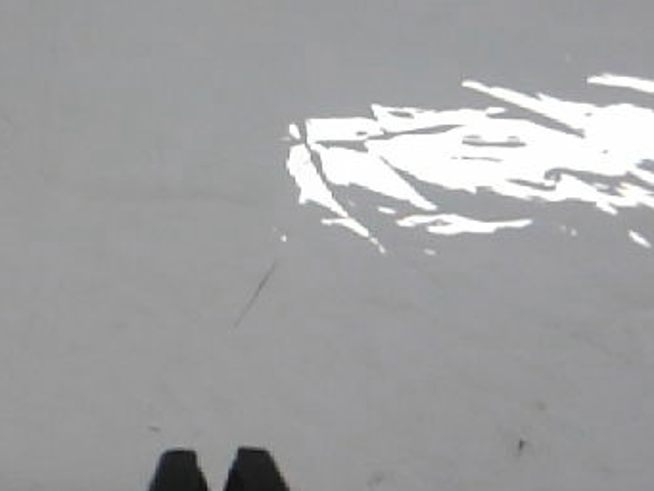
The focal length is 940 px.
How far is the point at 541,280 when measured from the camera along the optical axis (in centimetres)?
22.0

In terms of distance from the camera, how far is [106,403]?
0.661ft

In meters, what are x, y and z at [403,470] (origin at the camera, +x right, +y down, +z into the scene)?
(0.016, 0.048, 0.203)

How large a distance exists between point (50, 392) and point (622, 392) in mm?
123

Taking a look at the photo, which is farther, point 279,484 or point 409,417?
point 409,417

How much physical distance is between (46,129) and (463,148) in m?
0.099

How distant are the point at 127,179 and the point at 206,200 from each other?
0.063 ft

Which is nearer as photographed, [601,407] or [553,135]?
[601,407]

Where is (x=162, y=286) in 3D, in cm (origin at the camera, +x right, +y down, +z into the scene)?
(-3.7, 0.9, 21.1)

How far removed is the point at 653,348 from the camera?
21.7 cm

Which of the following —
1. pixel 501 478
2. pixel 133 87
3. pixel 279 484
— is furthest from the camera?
pixel 133 87

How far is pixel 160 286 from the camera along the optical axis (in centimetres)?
21.1

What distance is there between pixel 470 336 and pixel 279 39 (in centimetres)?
8.6

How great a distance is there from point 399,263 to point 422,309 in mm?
12

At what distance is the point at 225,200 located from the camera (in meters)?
0.219

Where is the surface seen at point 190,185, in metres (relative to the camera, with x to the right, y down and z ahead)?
(-0.032, -0.014, 0.219)

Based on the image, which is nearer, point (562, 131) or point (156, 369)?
point (156, 369)

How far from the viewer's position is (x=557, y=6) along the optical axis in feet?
0.803

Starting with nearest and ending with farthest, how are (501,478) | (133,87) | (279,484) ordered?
(279,484)
(501,478)
(133,87)

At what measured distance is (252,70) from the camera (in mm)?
231

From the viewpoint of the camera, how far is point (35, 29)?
229mm

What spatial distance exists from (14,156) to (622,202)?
0.465ft

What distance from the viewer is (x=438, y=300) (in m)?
0.216
